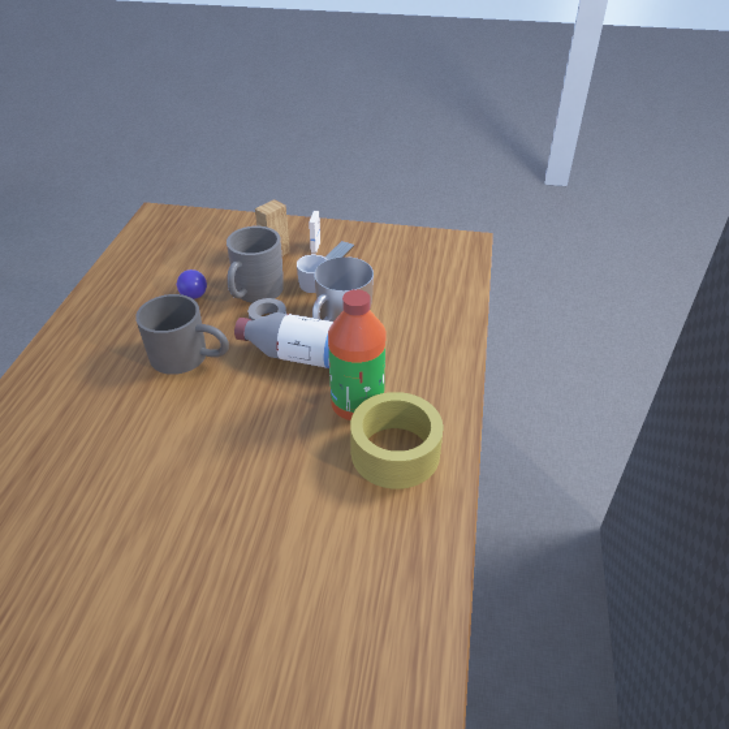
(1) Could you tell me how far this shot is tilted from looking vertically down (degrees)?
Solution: 47°.
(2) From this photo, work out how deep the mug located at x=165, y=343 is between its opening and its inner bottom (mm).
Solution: 69 mm.
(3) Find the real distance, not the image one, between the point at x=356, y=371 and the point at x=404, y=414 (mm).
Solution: 81 mm.
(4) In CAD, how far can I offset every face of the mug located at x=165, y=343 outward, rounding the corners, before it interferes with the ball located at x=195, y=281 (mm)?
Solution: 71 mm.
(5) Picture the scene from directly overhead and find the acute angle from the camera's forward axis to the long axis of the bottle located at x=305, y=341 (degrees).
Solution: 75°.
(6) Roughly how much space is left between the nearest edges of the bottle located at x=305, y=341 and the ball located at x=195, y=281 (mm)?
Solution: 110 mm.
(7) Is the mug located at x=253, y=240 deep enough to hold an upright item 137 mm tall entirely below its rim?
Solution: No.
